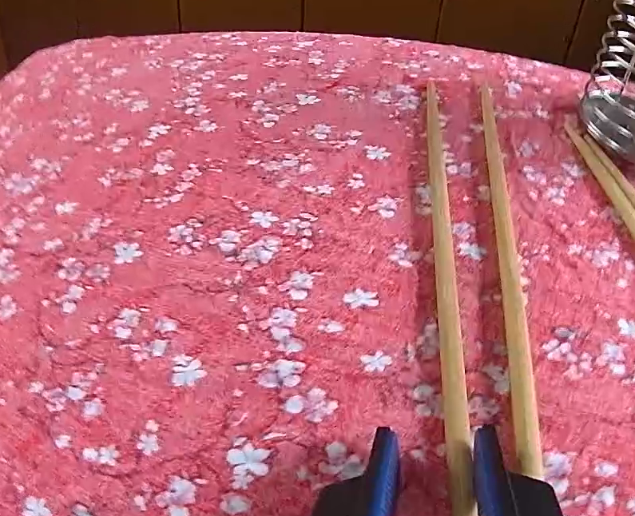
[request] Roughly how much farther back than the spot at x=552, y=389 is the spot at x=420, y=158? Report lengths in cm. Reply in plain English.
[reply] The range offset of the spot at x=420, y=158 beyond the spot at x=552, y=389 is 8.6 centimeters.
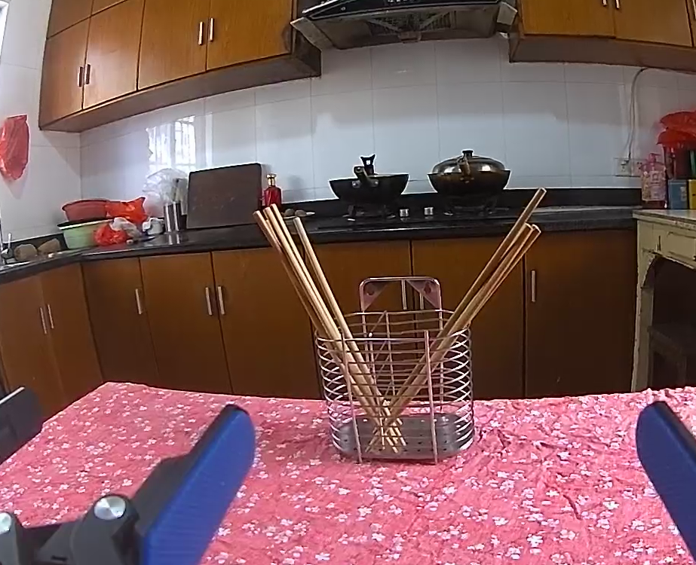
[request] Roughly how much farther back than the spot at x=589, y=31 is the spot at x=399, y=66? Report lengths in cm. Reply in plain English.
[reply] The range offset of the spot at x=399, y=66 beyond the spot at x=589, y=31 is 55.8 centimeters.
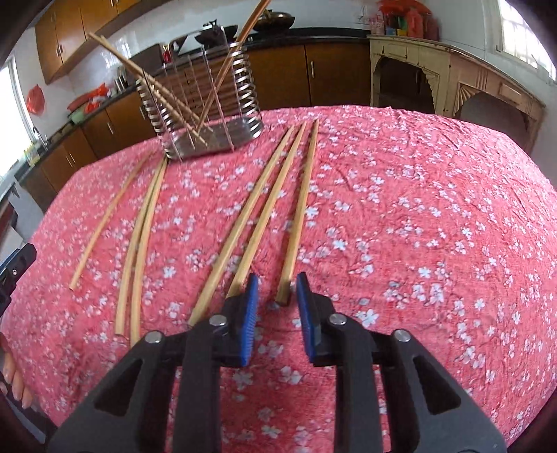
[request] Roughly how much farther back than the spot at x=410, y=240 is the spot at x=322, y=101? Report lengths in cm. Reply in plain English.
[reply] The range offset of the spot at x=322, y=101 beyond the spot at x=410, y=240 is 105.1 centimeters.
